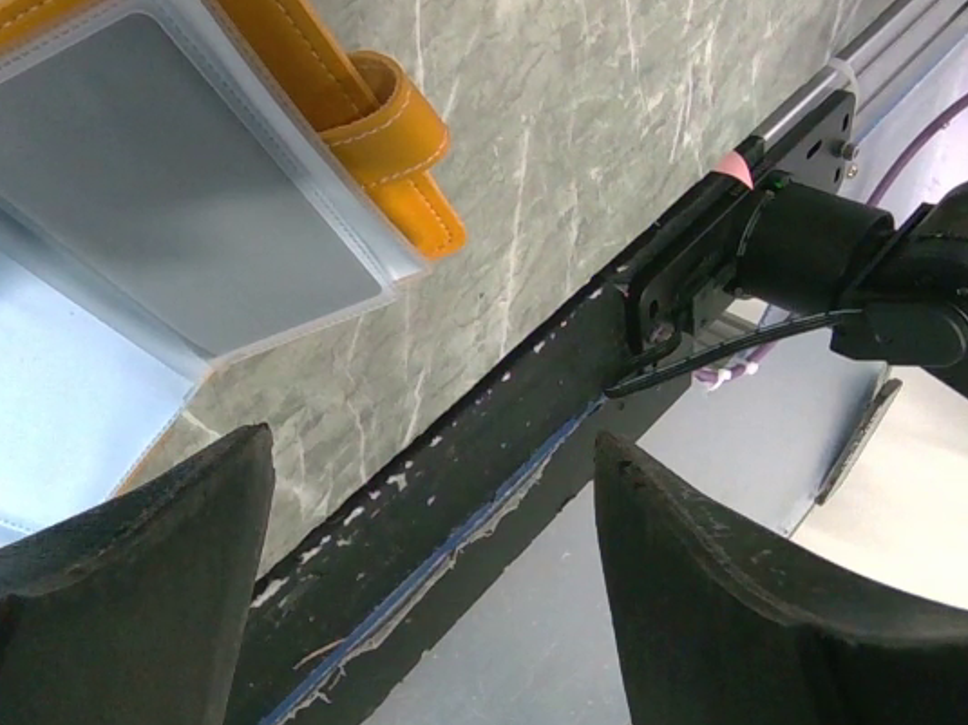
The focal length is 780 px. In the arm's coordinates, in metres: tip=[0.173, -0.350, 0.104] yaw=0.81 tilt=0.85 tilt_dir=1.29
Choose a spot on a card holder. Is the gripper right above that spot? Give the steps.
Card holder: pixel (100, 194)
Spot straight below the gripper: (234, 318)
Gap right in the image ≈ -0.025 m
Gap up in the image ≈ 0.038 m
Image right, in the arm's axes = (cos(yaw), sin(yaw)) = (cos(0.81), sin(0.81)) = (0.689, 0.724)
Image up, in the arm's axes = (-sin(yaw), cos(yaw)) = (-0.724, 0.689)
Move = gap right * image right + gap up * image up = -0.025 * (0.689, 0.724) + 0.038 * (-0.724, 0.689) = (-0.045, 0.008) m
Goal = tip + move = (0.173, -0.350) + (-0.045, 0.008) = (0.128, -0.342) m
Distance to move = sqrt((-0.045)^2 + 0.008^2) = 0.046 m
Lined up (within 0.02 m)? 0.046 >= 0.02, so no
